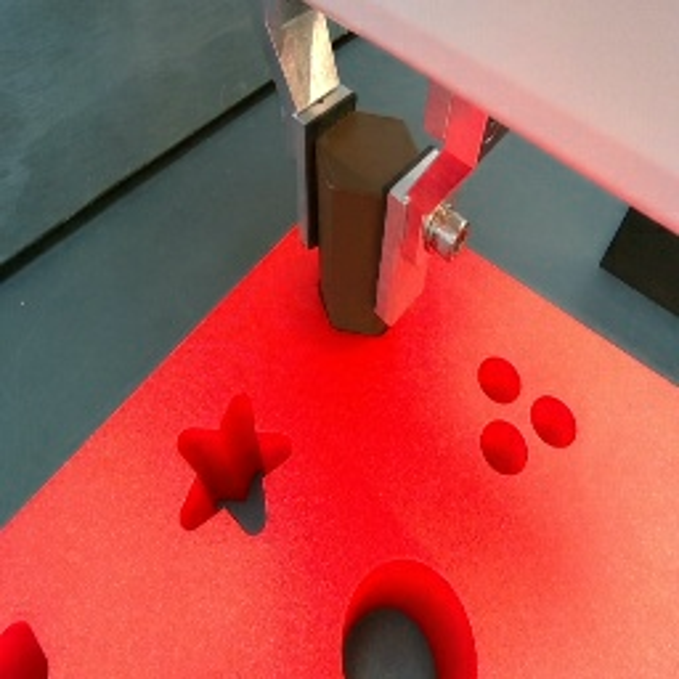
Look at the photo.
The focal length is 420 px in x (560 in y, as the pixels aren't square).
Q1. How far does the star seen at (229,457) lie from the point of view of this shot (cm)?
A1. 15.3 cm

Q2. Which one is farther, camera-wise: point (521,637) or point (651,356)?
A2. Point (651,356)

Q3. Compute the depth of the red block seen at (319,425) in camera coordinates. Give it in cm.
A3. 13.9 cm

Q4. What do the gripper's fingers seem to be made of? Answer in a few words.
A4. Shiny metal

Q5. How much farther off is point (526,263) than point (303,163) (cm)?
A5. 11.7 cm

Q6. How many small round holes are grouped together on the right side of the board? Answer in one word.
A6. Three

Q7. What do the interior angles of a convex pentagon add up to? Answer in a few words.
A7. 540 degrees

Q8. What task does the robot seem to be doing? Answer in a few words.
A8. Fitting a block into a hole

